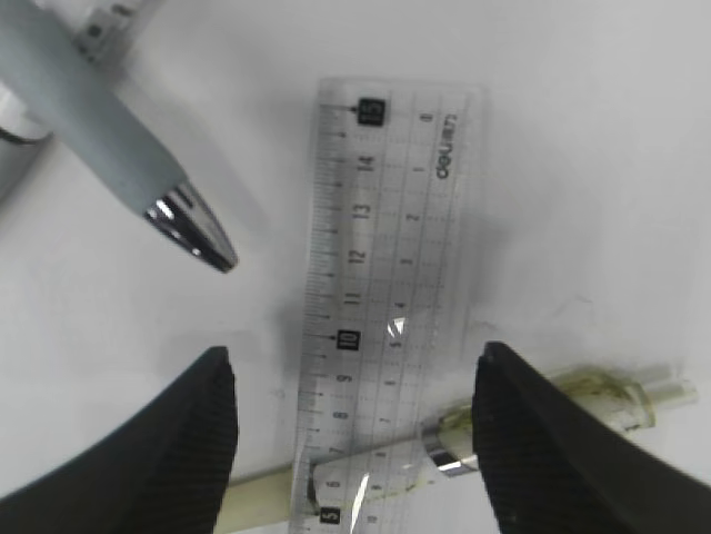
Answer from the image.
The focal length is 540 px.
TCP lateral offset to the ruler at (383, 302): 0.7 centimeters right
the ruler at (383, 302) offset above or below gripper aim (wrist camera): 1.1 centimeters up
remaining fingertip advance to the ruler at (383, 302): 0.7 centimeters
